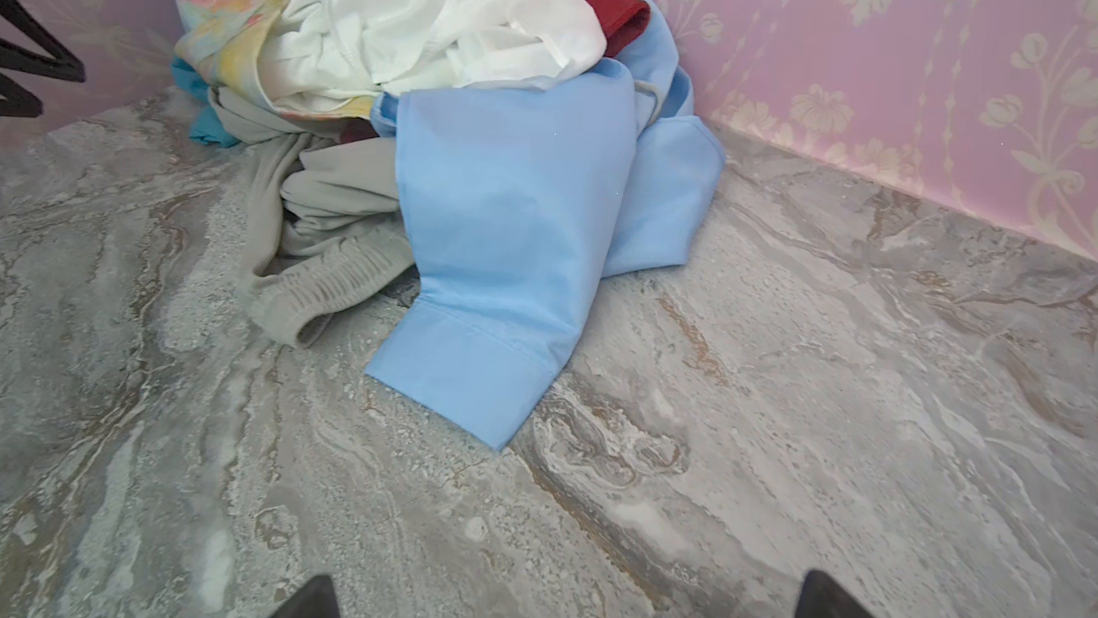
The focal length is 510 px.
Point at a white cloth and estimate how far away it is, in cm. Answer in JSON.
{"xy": [429, 20], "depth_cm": 37.5}
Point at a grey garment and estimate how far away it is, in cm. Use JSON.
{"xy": [302, 283], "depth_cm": 29.9}
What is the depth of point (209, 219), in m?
0.383
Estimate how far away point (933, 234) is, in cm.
38.2
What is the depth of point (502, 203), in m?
0.286
